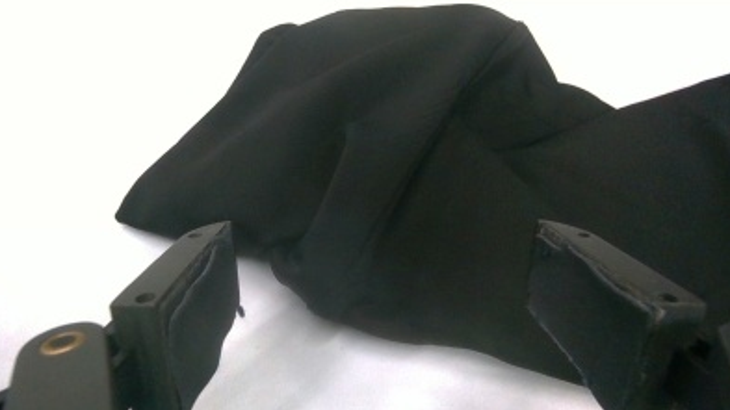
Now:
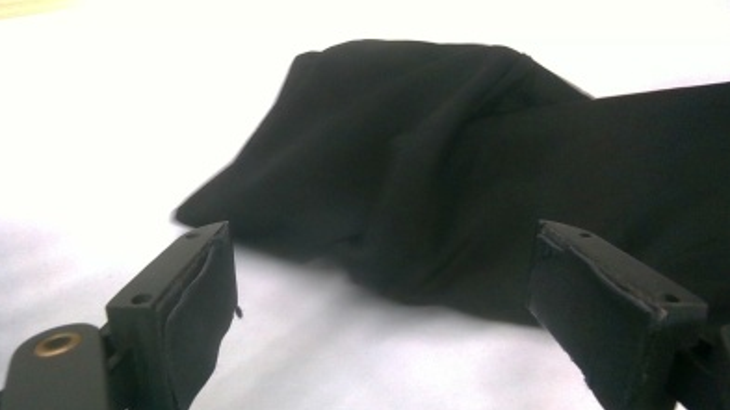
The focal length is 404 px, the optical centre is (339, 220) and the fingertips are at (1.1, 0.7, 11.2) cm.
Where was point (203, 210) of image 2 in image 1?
[142, 205]
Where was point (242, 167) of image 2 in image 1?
[186, 155]
